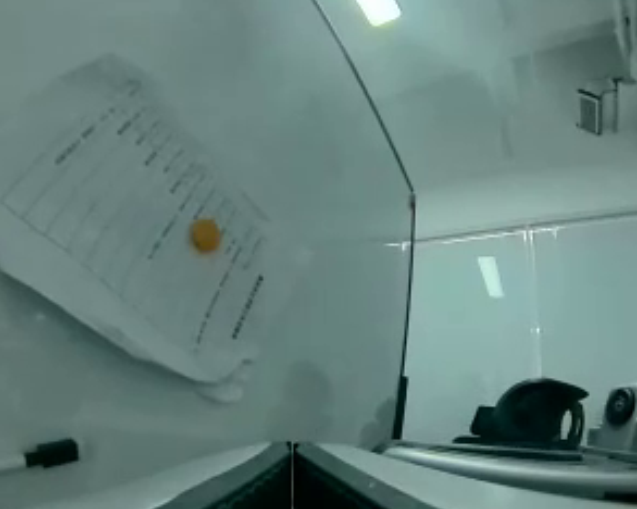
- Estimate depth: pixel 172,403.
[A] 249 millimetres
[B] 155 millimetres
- A
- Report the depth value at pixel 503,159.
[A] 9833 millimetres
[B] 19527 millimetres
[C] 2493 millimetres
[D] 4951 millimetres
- C
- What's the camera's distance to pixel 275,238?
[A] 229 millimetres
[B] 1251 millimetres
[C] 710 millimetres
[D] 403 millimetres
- D
